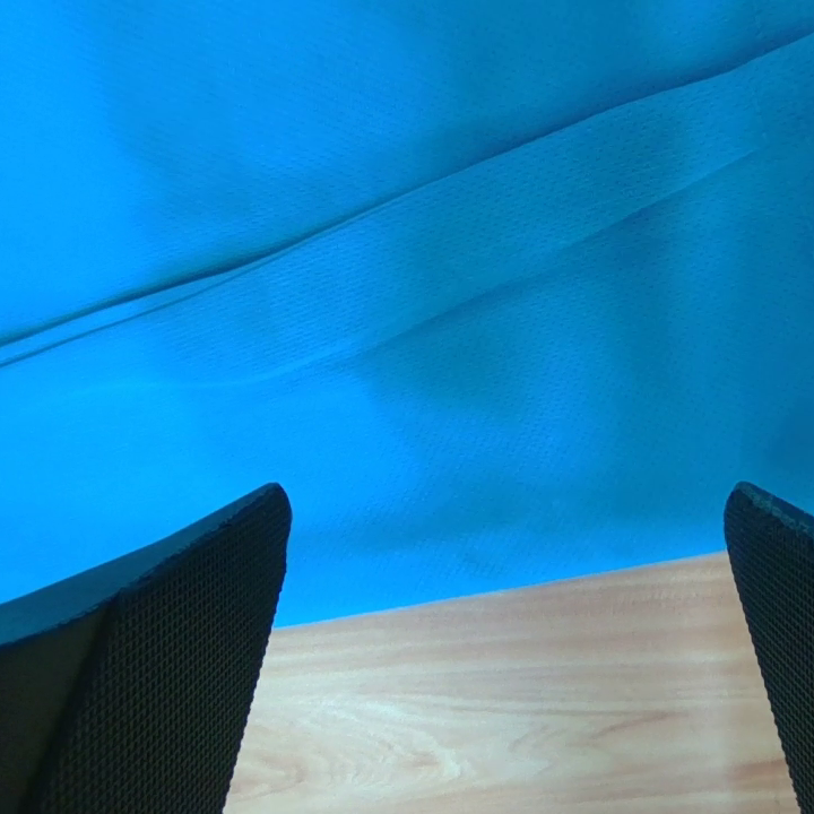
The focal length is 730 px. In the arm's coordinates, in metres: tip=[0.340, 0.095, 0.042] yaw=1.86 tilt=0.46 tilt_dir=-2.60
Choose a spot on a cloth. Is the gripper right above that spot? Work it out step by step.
Cloth: at (460, 263)
Spot straight below the gripper: (528, 422)
Offset right in the image ≈ -0.015 m
Offset up in the image ≈ 0.039 m
Image right, in the arm's axes = (cos(yaw), sin(yaw)) = (cos(1.86), sin(1.86)) = (-0.285, 0.958)
Image up, in the arm's axes = (-sin(yaw), cos(yaw)) = (-0.958, -0.285)
Move = offset right * image right + offset up * image up = -0.015 * (-0.285, 0.958) + 0.039 * (-0.958, -0.285) = (-0.033, -0.025) m
Goal = tip + move = (0.340, 0.095) + (-0.033, -0.025) = (0.307, 0.070) m
Distance to move = sqrt((-0.033)^2 + (-0.025)^2) = 0.041 m
Lined up (within 0.02 m)? 0.041 >= 0.02, so no
